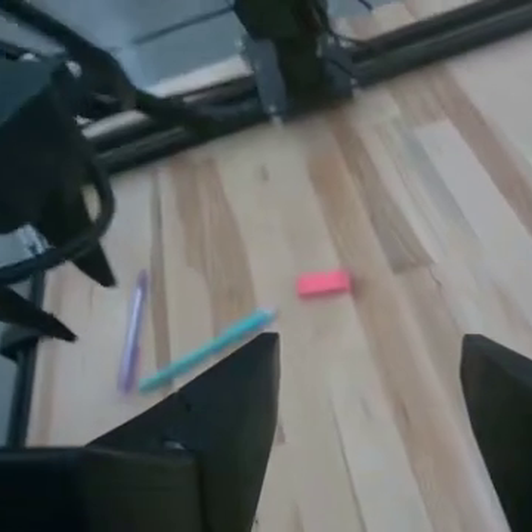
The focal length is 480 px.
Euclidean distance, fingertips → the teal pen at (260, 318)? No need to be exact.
Looks like 35 cm.

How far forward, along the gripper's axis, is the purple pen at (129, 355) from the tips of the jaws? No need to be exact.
30 cm more.

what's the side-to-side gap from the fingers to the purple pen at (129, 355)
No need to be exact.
That's 20 cm to the left.

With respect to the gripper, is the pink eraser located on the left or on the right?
Easy: left.

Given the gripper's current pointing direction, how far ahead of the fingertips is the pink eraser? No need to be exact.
Estimated 33 cm.

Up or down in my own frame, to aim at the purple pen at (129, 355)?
Down, in the image.

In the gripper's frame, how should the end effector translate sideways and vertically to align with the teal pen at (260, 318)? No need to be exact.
Shift 7 cm to the left and 15 cm down.

